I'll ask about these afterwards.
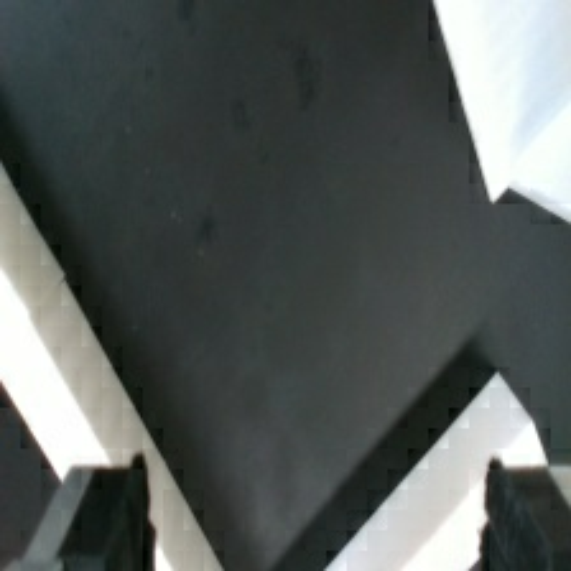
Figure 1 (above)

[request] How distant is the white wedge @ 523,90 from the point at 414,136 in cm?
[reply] Roughly 5.0cm
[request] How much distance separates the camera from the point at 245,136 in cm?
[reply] Roughly 18.2cm
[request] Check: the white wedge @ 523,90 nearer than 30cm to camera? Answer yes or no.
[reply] Yes
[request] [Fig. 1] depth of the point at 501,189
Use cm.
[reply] Roughly 19.0cm
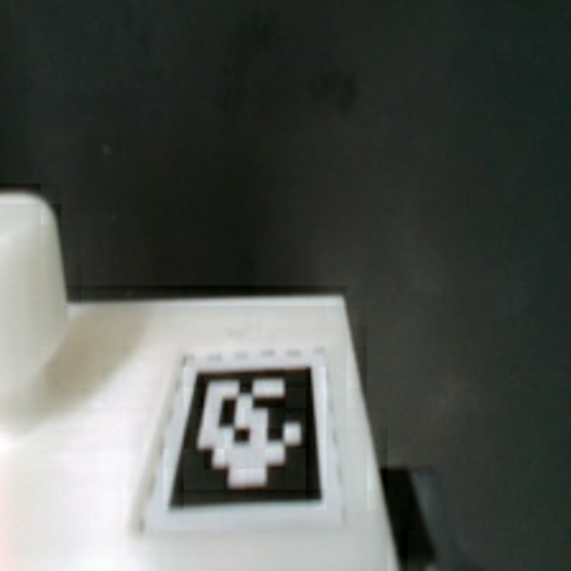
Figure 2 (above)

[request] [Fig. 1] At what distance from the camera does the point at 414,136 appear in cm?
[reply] Roughly 18.6cm
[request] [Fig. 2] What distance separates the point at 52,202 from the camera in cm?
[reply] Roughly 13.0cm
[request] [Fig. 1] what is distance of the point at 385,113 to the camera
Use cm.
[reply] Roughly 18.4cm
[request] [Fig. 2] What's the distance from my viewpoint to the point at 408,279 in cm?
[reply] Roughly 13.9cm
